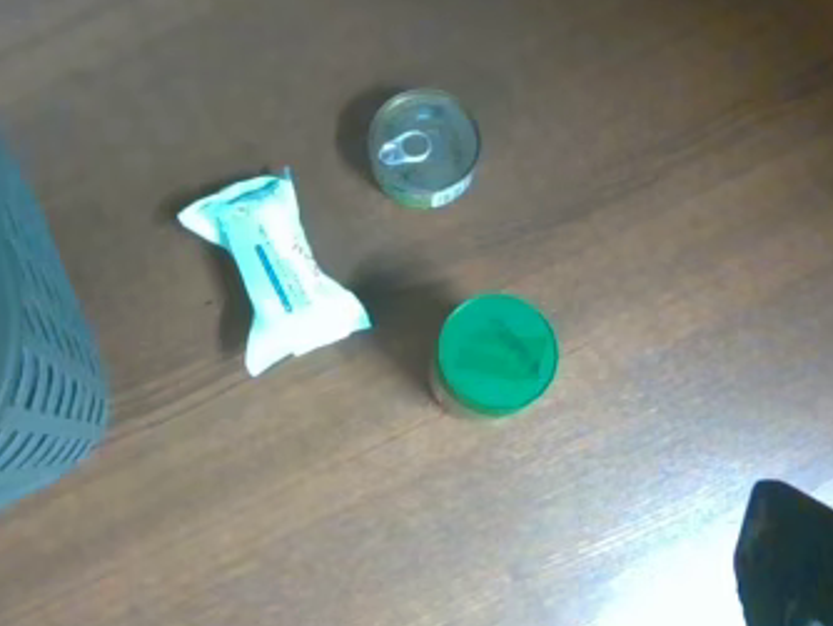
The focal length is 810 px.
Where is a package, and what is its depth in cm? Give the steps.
Location: (243, 218)
Edge pixels: (235, 183), (311, 351)
Size in pixels = √((311 - 235)² + (351 - 183)²) = 184 px
True size ≈ 12.4 cm
Depth = focal length · true size / size in pixels = 810 · 12.4 / 184 = 54.6 cm
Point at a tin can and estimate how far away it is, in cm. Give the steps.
Location: (425, 130)
Edge pixels: (425, 91), (425, 208)
Size in pixels = 208 - 91 = 117 px
True size ≈ 8.0 cm
Depth = focal length · true size / size in pixels = 810 · 8.0 / 117 = 55.4 cm
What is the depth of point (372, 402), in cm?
52.1
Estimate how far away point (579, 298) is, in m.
0.536
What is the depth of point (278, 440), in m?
0.517
